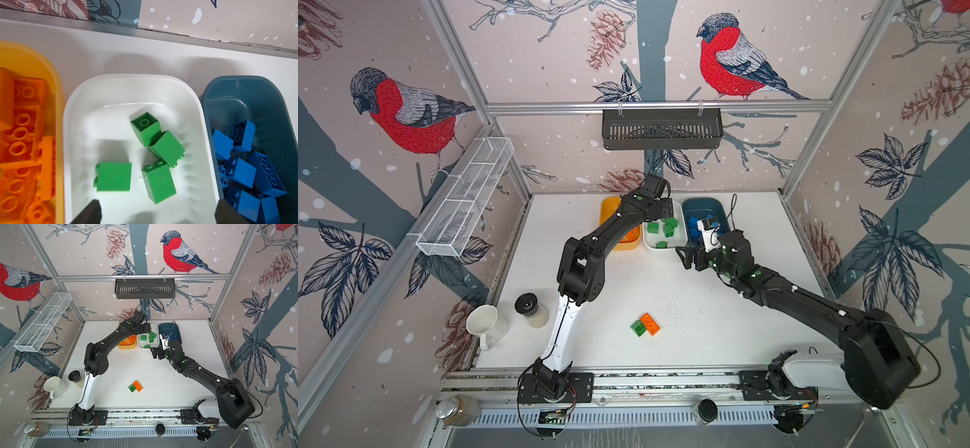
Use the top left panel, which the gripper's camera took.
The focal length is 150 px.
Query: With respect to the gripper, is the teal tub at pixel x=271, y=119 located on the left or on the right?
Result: right
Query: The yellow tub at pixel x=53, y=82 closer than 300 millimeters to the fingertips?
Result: yes
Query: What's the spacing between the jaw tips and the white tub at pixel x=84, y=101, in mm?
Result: 134 millimeters
